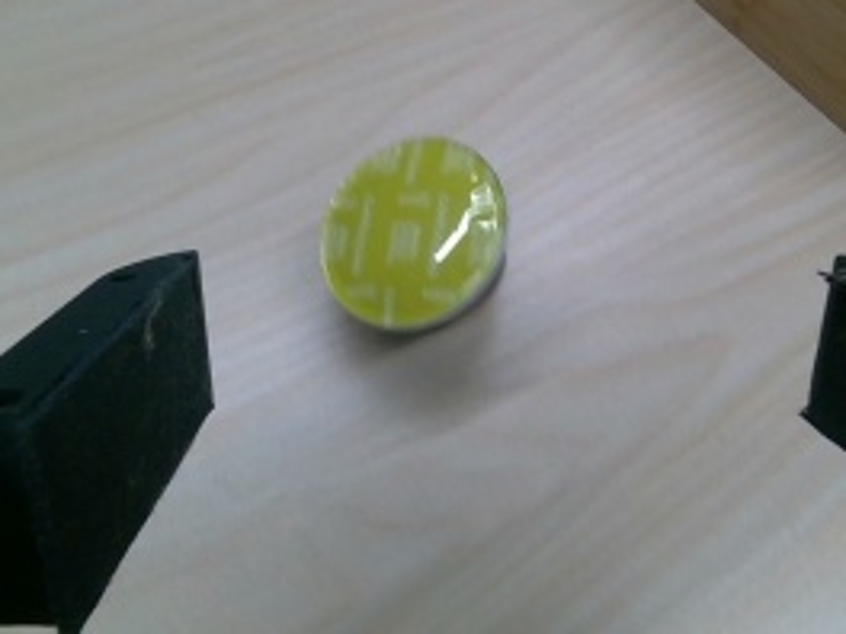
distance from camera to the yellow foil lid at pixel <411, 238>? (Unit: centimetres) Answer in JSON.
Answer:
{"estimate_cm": 17.7}
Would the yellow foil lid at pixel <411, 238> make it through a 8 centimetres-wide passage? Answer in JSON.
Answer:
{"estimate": true}
